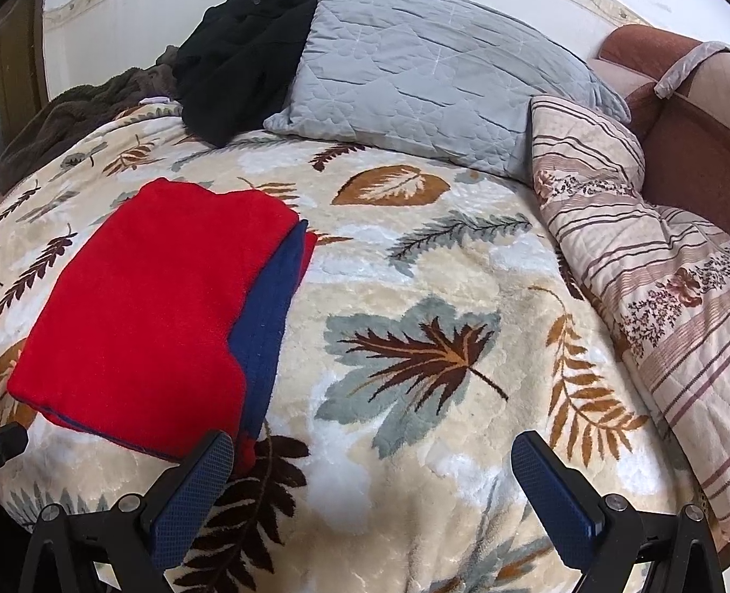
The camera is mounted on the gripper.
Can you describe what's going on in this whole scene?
A two-fingered gripper hovers over a bed with a plush cover spread across it. A folded red and blue cloth lies on the left, a pale grey-blue quilted pillow rests at the back with dark fabric beside it, and a striped floral bedding piece lies along the right side.

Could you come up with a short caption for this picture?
A robot gripper reaches over a bed strewn with soft, colorful fabrics.

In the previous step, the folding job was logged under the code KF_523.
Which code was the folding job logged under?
The folding job was logged under the code KF_523.

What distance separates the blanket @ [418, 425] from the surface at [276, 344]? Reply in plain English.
They're about 4.1 inches apart.

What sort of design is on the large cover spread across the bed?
It has a leaf design in brown, orange and grey-green on a cream and beige background.

